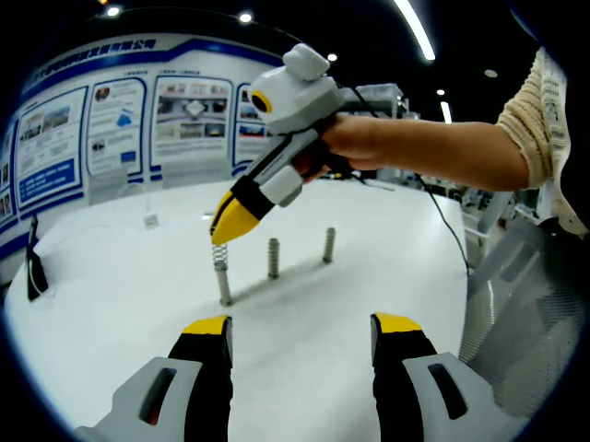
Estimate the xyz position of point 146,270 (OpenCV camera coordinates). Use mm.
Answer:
(-242, 71, 237)

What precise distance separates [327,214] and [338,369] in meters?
0.468

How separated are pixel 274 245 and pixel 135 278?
227mm

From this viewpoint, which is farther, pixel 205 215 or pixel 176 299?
pixel 205 215

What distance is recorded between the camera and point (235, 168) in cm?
222.0

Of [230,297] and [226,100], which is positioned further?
[226,100]

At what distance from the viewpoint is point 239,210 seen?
0.155 m

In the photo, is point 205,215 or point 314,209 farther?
point 314,209

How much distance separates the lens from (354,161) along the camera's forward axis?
0.201 metres

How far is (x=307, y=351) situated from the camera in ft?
0.517

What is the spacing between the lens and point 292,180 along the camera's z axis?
0.150 metres

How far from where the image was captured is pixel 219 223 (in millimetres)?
160

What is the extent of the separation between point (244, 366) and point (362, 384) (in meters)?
0.104

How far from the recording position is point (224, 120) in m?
1.906

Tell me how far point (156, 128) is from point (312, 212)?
1.944 metres

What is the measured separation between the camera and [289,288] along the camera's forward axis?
0.811ft

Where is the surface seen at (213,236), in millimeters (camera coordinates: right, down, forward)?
(-75, 9, 162)
